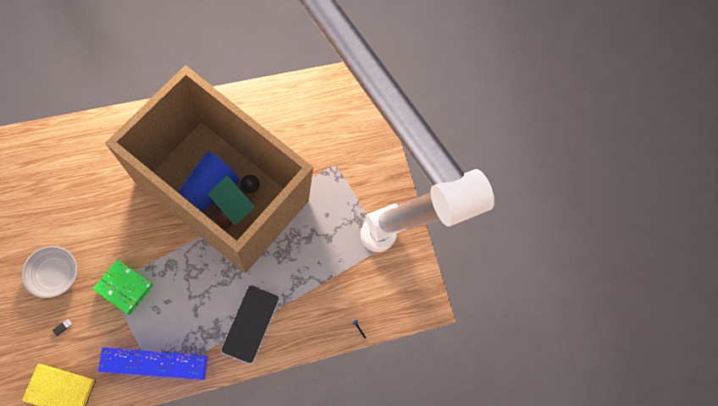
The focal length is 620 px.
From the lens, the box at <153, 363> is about 1.1 meters away.
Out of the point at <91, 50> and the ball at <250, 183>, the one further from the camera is the point at <91, 50>.
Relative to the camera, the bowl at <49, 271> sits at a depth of 1.2 meters.
